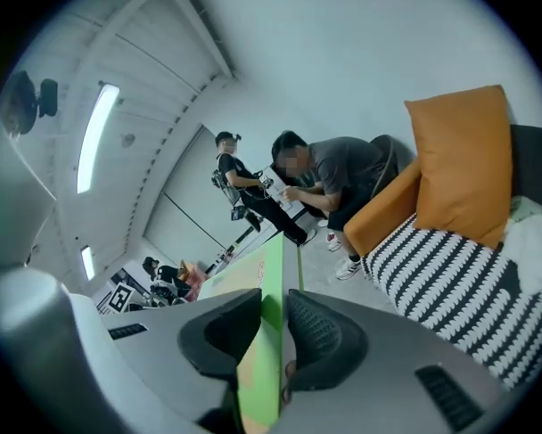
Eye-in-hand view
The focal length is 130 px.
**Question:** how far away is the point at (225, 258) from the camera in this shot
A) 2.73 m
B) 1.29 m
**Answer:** A) 2.73 m

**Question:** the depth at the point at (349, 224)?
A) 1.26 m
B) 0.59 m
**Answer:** B) 0.59 m

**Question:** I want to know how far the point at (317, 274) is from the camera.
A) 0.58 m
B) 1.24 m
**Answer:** B) 1.24 m

